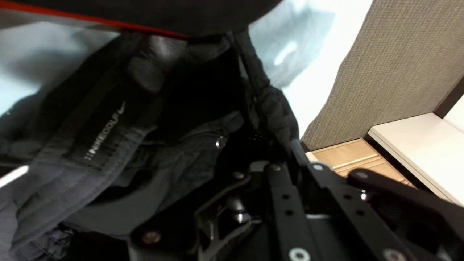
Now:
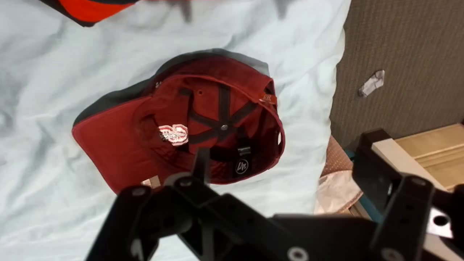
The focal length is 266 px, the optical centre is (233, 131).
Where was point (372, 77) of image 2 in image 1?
hidden
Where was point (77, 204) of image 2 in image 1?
out of view
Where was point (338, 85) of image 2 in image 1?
hidden
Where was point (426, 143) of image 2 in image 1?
[337, 155]
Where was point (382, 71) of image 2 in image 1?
hidden
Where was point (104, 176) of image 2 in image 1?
out of view
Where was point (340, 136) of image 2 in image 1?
hidden
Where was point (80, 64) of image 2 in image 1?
out of view
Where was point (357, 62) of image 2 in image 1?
hidden
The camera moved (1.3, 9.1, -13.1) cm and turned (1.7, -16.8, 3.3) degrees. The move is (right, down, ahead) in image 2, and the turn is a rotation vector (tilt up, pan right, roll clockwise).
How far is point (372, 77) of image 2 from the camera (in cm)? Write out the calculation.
In image 1: hidden, so can't triangulate
Depth ≈ 142.8 cm
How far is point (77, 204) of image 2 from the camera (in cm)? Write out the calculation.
In image 1: out of view, so can't triangulate
Depth ≈ 42.2 cm
